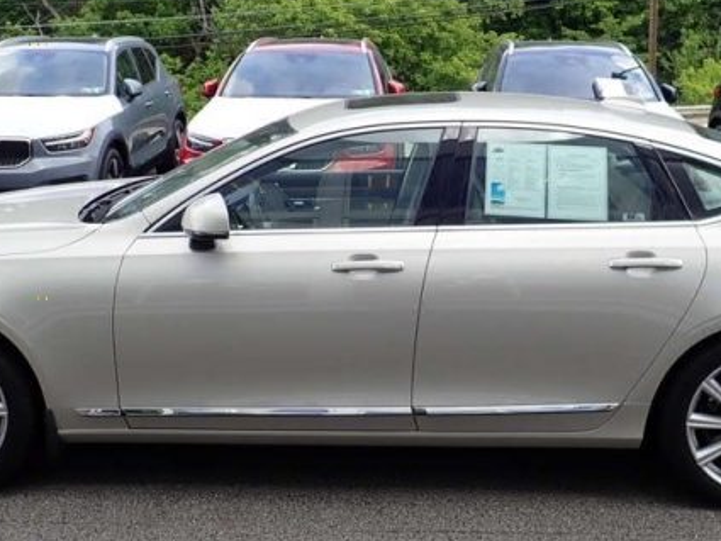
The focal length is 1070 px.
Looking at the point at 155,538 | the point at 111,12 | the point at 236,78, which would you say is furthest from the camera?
the point at 111,12

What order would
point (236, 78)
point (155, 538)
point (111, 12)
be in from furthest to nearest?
point (111, 12) > point (236, 78) > point (155, 538)

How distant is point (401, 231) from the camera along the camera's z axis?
4032 millimetres

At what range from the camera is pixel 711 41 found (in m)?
43.4

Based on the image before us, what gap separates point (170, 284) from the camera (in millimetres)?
4000

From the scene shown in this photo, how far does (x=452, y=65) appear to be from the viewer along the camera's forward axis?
117 ft

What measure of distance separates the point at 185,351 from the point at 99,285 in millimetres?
408

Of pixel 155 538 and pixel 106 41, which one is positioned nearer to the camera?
pixel 155 538

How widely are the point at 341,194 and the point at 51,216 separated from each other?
1.27 metres

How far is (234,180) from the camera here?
4.13m

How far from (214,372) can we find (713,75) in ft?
122

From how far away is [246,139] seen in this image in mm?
4565

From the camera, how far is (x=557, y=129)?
4146 millimetres

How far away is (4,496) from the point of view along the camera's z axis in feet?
13.9

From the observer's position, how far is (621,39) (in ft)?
137

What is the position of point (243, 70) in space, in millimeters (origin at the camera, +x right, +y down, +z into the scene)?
(-1155, -1976, 10439)

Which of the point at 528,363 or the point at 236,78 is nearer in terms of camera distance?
the point at 528,363

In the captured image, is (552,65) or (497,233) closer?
(497,233)

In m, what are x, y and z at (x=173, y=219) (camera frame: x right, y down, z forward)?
(-0.71, -0.20, 4.09)

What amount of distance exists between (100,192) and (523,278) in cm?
209

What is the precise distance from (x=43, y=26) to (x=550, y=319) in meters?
38.4

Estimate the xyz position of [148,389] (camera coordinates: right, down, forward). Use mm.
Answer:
(-803, 448, 4080)

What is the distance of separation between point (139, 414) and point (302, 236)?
3.03 ft
